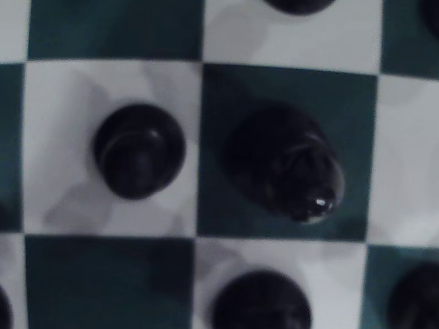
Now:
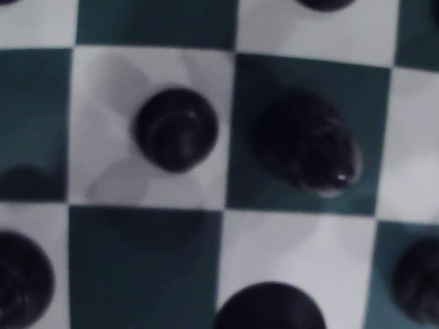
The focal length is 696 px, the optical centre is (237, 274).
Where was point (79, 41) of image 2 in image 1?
[31, 56]
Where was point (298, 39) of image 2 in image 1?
[272, 46]
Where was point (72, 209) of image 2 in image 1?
[29, 239]
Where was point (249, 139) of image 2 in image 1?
[221, 159]
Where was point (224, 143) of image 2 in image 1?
[193, 163]
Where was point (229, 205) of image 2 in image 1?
[200, 232]
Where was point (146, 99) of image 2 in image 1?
[105, 117]
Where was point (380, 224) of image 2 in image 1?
[371, 249]
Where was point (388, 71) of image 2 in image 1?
[374, 79]
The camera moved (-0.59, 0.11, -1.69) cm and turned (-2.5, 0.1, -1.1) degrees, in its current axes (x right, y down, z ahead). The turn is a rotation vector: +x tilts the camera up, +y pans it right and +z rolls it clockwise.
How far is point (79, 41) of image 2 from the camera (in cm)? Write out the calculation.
In image 1: (31, 56)
Lens distortion: too large to triangulate
Estimated depth ≈ 14.4 cm
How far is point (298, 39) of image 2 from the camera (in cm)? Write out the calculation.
In image 1: (272, 46)
Lens distortion: too large to triangulate
Estimated depth ≈ 14.8 cm
